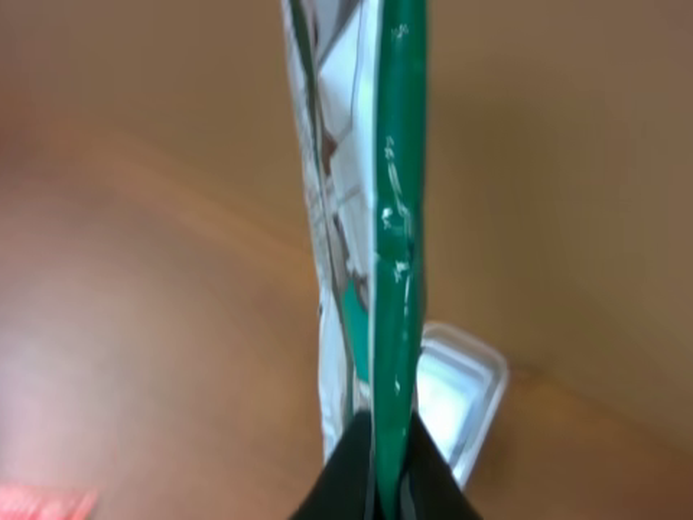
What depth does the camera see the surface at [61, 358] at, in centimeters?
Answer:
42.7
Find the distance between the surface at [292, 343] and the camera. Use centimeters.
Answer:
47.8
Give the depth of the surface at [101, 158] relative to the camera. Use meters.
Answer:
0.572
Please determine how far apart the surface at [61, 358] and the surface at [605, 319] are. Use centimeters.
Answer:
48.1
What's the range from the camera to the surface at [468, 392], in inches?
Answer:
15.2
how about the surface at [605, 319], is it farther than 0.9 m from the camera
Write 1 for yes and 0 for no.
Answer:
0
